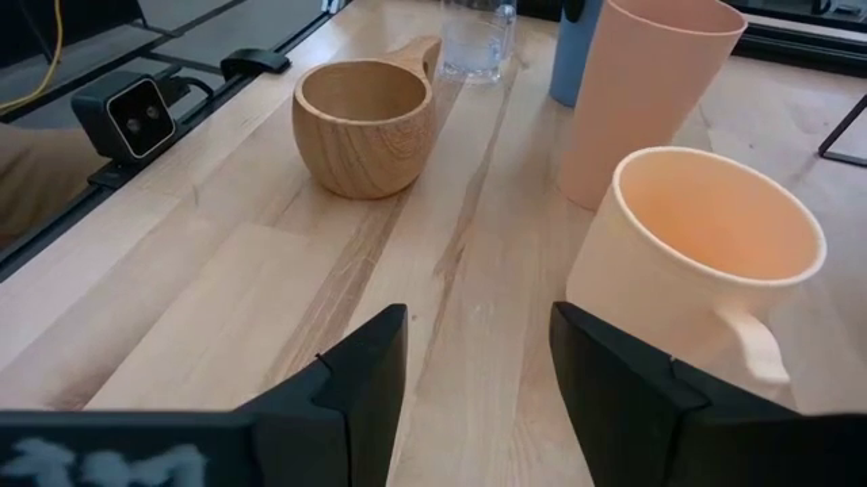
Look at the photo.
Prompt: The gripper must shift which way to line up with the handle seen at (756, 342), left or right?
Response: right

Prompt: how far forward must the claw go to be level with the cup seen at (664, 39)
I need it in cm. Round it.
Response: 15

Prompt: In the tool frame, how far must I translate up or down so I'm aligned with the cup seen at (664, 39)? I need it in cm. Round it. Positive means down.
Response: -8

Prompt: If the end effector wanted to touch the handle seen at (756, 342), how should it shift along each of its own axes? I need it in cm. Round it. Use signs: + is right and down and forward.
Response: (10, 3, 3)

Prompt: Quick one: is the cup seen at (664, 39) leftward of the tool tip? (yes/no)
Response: no

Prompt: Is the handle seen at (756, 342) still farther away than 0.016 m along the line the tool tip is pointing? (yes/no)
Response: yes

